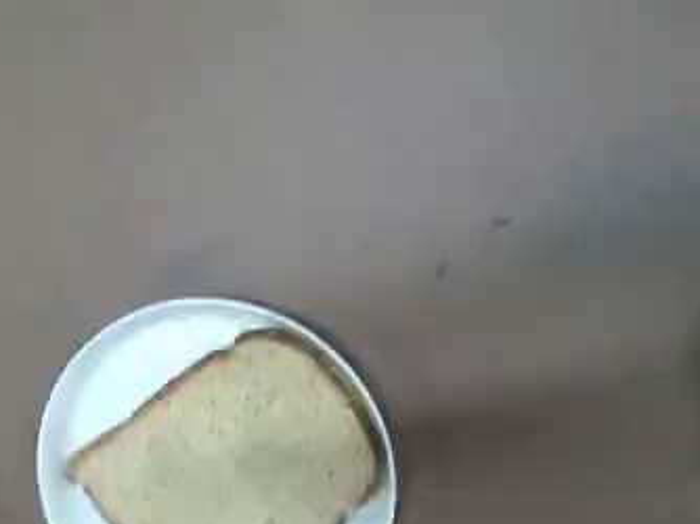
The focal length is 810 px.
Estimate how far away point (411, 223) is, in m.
0.378
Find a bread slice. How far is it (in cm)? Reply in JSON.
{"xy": [246, 462], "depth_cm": 39.4}
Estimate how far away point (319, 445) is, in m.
0.384
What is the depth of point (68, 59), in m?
0.398
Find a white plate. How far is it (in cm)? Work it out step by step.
Location: (124, 365)
Endpoints: (38, 474), (395, 474)
Size in the image = 395 - 38 = 357 px
True size: about 18.3 cm
Depth = focal length * true size / size in the image = 810 * 18.3 / 357 = 41.5 cm
